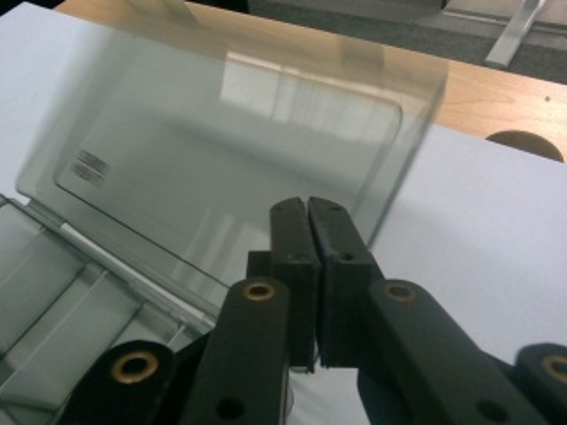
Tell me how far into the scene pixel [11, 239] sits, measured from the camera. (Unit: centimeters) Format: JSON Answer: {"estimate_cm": 22.3}
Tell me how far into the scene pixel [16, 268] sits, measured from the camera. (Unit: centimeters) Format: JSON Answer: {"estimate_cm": 18.4}
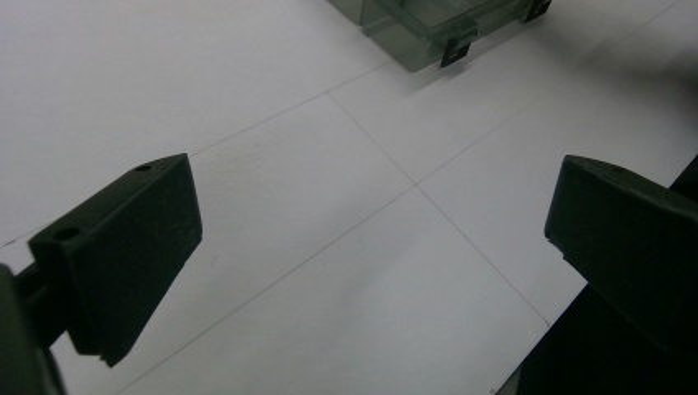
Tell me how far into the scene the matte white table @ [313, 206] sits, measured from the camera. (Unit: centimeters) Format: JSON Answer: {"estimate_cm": 20.7}
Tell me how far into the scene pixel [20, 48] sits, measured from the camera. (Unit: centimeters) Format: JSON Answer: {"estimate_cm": 23.1}
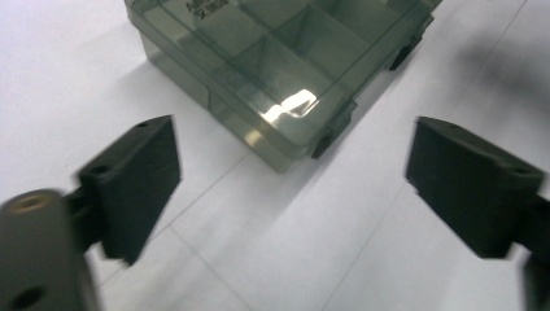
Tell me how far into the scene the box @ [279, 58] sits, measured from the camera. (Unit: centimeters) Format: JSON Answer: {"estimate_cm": 16.9}
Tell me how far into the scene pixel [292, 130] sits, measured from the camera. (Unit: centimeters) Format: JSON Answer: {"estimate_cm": 14.6}
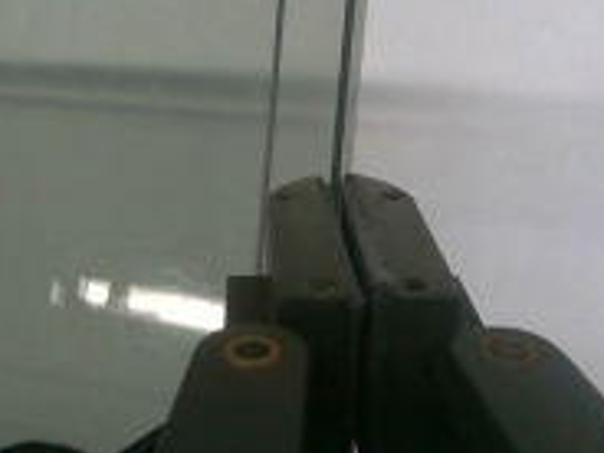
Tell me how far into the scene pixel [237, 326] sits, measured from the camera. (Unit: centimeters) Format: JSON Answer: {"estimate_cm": 7.8}
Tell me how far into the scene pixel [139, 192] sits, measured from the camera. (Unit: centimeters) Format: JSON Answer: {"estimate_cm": 17.5}
